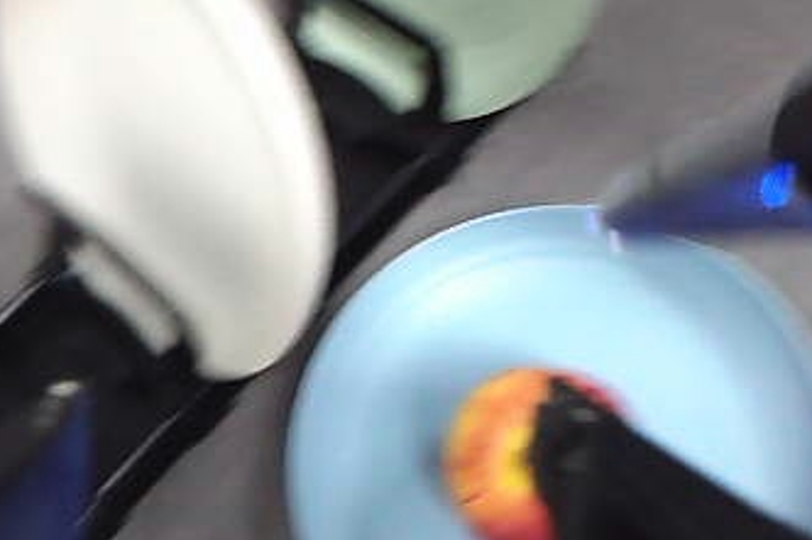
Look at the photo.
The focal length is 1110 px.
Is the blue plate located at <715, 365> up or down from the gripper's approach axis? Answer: down
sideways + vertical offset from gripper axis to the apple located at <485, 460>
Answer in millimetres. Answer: 60 mm to the right, 150 mm down
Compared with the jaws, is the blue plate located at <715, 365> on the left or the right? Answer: right
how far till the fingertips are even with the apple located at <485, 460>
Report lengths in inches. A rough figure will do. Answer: 8 in
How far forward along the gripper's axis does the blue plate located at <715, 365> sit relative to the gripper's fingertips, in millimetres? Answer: 272 mm
